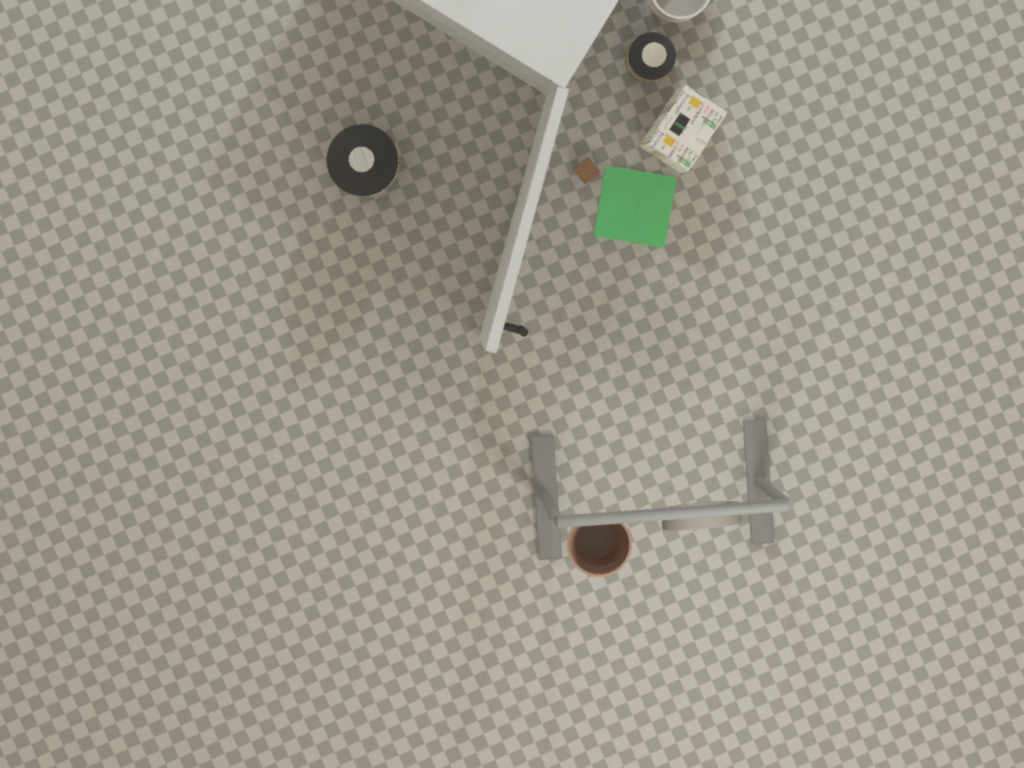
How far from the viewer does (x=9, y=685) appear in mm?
5104

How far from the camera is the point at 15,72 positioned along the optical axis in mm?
5070

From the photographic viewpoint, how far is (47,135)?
5.074 meters

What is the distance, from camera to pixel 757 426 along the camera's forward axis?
16.733 feet

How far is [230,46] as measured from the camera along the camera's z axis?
5.075 metres

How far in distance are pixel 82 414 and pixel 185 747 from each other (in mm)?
449

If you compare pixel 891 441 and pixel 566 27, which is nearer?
pixel 566 27

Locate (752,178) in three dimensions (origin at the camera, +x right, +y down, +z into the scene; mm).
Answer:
(309, -264, 5098)

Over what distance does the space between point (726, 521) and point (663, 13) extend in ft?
2.229

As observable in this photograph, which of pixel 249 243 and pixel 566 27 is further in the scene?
pixel 249 243

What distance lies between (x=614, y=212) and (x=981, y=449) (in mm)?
564

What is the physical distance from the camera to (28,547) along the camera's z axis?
509.7 centimetres

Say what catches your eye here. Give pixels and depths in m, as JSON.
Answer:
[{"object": "bottle", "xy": [362, 160], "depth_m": 4.775}]

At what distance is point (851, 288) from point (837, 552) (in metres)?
0.341

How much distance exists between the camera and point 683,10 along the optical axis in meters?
5.083

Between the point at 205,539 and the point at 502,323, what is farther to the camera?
the point at 205,539

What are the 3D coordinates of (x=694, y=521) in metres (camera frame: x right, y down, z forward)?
(0.218, 0.164, 4.741)

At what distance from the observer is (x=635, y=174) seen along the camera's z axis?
16.701 feet
